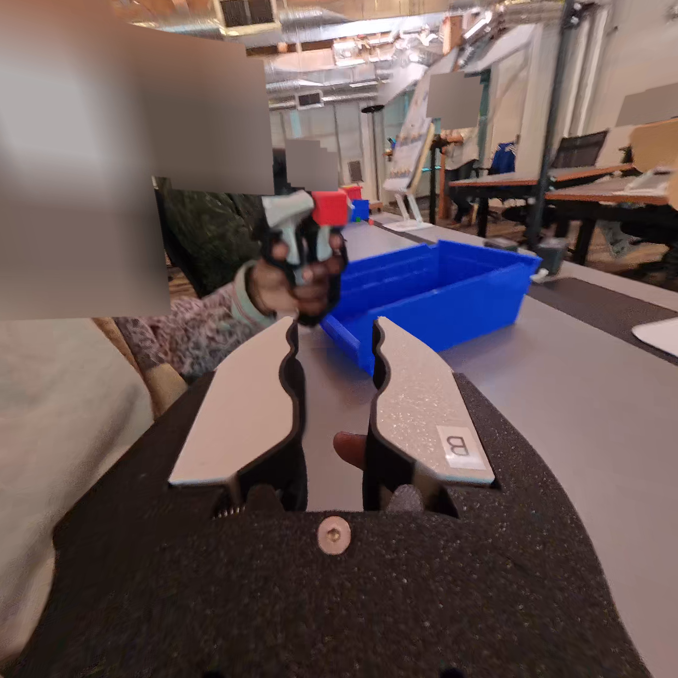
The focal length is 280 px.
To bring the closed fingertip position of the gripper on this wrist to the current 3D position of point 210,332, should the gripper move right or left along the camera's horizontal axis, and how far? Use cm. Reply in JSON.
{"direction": "left", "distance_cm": 15.5}

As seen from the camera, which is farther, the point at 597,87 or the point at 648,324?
the point at 597,87

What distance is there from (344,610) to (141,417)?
0.326 metres

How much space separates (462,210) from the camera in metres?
4.256

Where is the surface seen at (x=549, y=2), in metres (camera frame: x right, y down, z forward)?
(2.772, -4.431, 3.743)

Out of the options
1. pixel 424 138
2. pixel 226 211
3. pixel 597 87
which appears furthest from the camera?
pixel 597 87

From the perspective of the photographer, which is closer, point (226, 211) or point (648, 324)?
point (648, 324)

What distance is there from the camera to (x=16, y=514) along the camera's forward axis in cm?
18.2

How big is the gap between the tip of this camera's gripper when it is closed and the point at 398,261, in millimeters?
445

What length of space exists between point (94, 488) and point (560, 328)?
1.919 feet

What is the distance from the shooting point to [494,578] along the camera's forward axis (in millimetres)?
45

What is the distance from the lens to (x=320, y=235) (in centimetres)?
26.7

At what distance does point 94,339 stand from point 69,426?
0.278ft

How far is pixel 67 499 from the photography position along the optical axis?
21.4 cm

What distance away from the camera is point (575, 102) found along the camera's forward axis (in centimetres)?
443.0

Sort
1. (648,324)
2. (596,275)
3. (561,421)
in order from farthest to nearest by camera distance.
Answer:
(596,275)
(648,324)
(561,421)

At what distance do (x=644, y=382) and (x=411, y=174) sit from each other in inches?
41.07

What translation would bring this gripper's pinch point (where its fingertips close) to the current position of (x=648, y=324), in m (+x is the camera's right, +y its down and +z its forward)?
(0.444, -0.013, 0.263)

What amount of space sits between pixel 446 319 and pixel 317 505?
0.272m

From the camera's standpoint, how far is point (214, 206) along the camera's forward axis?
2.945ft

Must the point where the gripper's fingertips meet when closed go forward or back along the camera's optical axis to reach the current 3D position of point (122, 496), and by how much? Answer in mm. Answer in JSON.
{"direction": "back", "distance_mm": 86}

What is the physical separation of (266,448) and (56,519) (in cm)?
25.1

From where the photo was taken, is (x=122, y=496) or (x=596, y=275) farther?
(x=596, y=275)

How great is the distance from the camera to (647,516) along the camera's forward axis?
0.205m

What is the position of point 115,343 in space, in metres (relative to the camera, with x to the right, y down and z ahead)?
(-0.234, 0.005, 0.298)

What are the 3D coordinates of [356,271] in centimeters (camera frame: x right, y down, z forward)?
(3.2, -12.4, 52.6)

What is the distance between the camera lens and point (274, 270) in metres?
0.293
